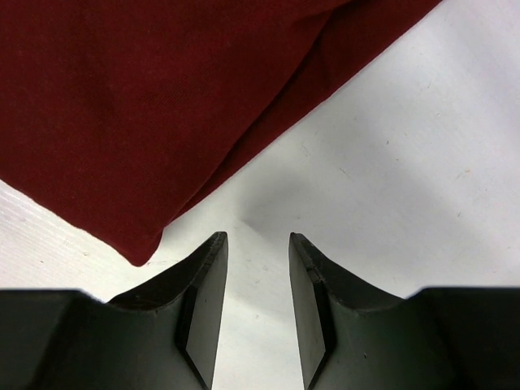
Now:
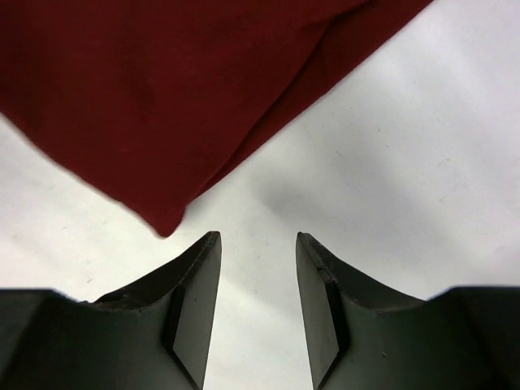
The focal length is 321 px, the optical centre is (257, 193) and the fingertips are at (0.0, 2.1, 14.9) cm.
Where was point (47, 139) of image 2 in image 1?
out of view
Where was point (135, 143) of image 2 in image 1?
[95, 164]
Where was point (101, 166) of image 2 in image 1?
[57, 192]
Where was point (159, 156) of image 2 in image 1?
[125, 178]
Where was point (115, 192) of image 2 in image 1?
[75, 218]
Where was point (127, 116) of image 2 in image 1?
[83, 133]
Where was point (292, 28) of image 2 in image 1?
[283, 22]
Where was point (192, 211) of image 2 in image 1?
[169, 235]
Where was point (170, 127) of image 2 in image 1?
[136, 145]
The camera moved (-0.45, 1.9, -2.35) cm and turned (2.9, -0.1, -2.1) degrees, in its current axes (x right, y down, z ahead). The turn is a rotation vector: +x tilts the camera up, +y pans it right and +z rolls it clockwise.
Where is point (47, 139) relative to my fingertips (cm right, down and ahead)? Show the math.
Same point in image 1: out of view, so can't triangulate
Estimated depth ~ 16.7 cm
Right of the camera = (x - centre x) * depth / focal length = (47 - 257) * 16.7 / 321 = -10.9 cm
Down from the camera = (y - centre y) * depth / focal length = (139 - 193) * 16.7 / 321 = -2.8 cm
Offset = (right, down, depth) - fingertips = (-10.9, -2.8, 16.7) - (0.0, 2.1, 14.9) = (-10.9, -4.9, 1.8) cm
Is that point where the fingertips would close? no
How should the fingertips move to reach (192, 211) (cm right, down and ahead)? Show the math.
Same point in image 1: (169, 235)
Lens distortion: small
With the camera's turn undone = (169, 235) rotated by (-2.9, 0.1, 2.1) degrees = (167, 248)
Disparity in y = 248 - 211 = 37 px
Pixels from centre = 248 - 193 = 55 px
Depth = (focal length * move down - pixels from centre * move ahead) / disparity = (321 * 1.9 - 55 * (-2.35)) / 37 = (609.9 - (-129.25)) / 37 = 739.15 / 37 = 20.0 cm
Right of the camera = (x - centre x) * depth / focal length = (192 - 257) * 20.0 / 321 = -4.0 cm
Down from the camera = (y - centre y) * depth / focal length = (211 - 193) * 20.0 / 321 = 1.1 cm
Offset = (right, down, depth) - fingertips = (-4.0, 1.1, 20.0) - (0.0, 2.1, 14.9) = (-4.0, -1.0, 5.1) cm
Is that point where the fingertips would close? no
